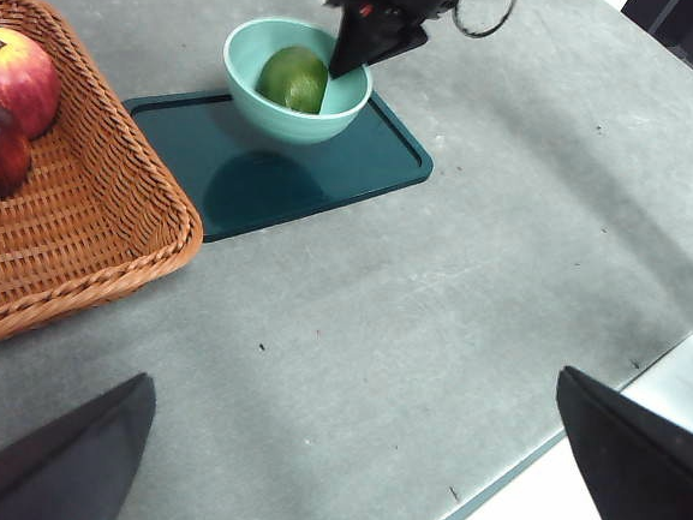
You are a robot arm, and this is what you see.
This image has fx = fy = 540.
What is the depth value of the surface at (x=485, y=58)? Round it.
0.73 m
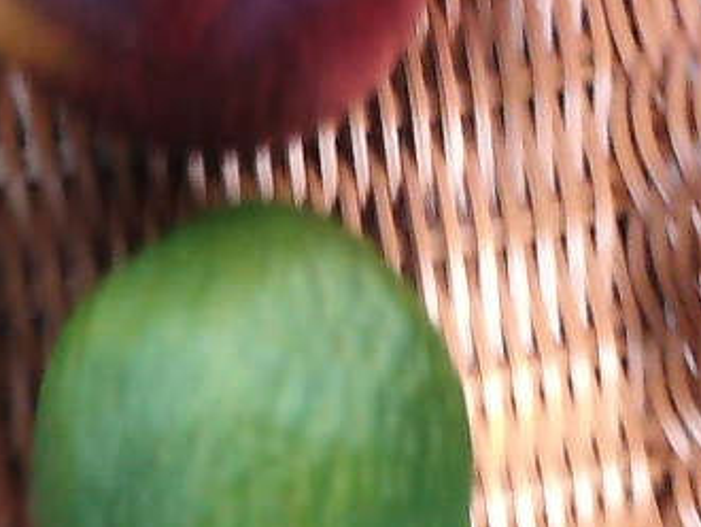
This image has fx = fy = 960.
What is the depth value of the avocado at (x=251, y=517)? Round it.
0.11 m
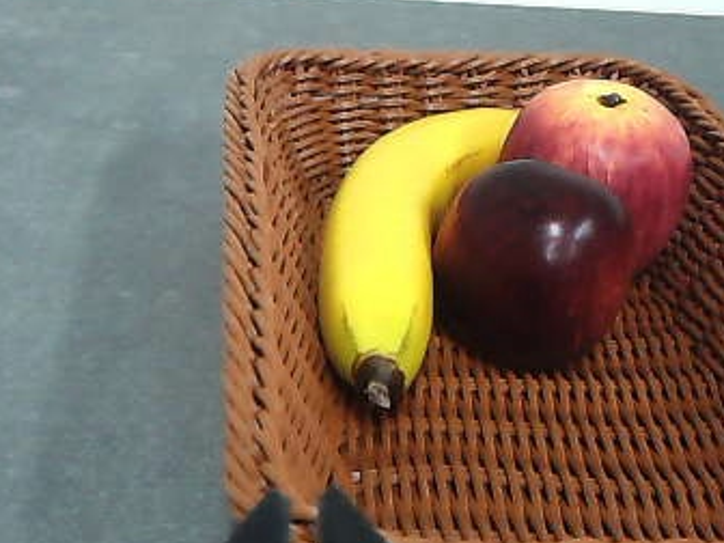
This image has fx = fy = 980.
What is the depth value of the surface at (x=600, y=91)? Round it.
0.36 m
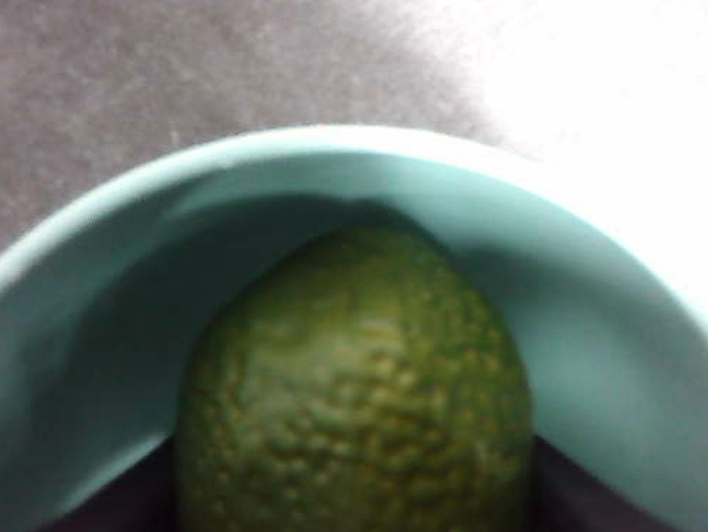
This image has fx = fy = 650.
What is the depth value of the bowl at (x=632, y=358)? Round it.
0.10 m
